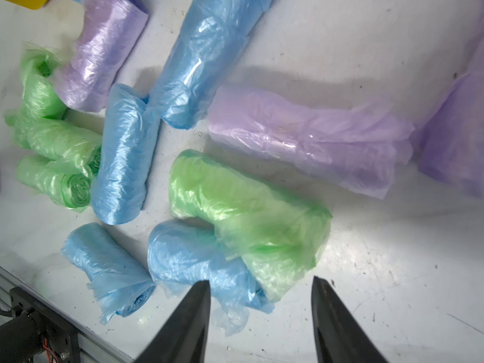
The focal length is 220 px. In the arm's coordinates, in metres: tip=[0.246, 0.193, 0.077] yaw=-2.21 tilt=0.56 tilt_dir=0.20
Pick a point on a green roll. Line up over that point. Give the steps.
Green roll: at (249, 222)
Where the gripper would land: (278, 268)
Offset right in the picture ~ -0.017 m
Offset up in the picture ~ 0.020 m
Picture right, in the arm's axes = (cos(yaw), sin(yaw)) = (cos(-2.21), sin(-2.21)) = (-0.597, -0.803)
Picture up, in the arm's axes = (-sin(yaw), cos(yaw)) = (0.803, -0.597)
Move = offset right * picture right + offset up * picture up = -0.017 * (-0.597, -0.803) + 0.020 * (0.803, -0.597) = (0.026, 0.002) m
New position = tip + move = (0.246, 0.193) + (0.026, 0.002) = (0.272, 0.195) m
Distance to move = sqrt(0.026**2 + 0.002**2) = 0.026 m
Lined up already (within 0.02 m)? 0.026 >= 0.02, so no
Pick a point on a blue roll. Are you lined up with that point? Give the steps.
Blue roll: at (191, 260)
Where the gripper would land: (278, 268)
Offset right in the picture ~ -0.065 m
Offset up in the picture ~ -0.015 m (measured in the arm's xy plane; from this camera angle, the point appears above the landing spot)
Picture right, in the arm's axes = (cos(yaw), sin(yaw)) = (cos(-2.21), sin(-2.21)) = (-0.597, -0.803)
Picture up, in the arm's axes = (-sin(yaw), cos(yaw)) = (0.803, -0.597)
Move = offset right * picture right + offset up * picture up = -0.065 * (-0.597, -0.803) + (-0.015) * (0.803, -0.597) = (0.027, 0.061) m
New position = tip + move = (0.246, 0.193) + (0.027, 0.061) = (0.273, 0.254) m
Distance to move = sqrt(0.027**2 + 0.061**2) = 0.067 m
Lined up (within 0.02 m)? 0.067 >= 0.02, so no
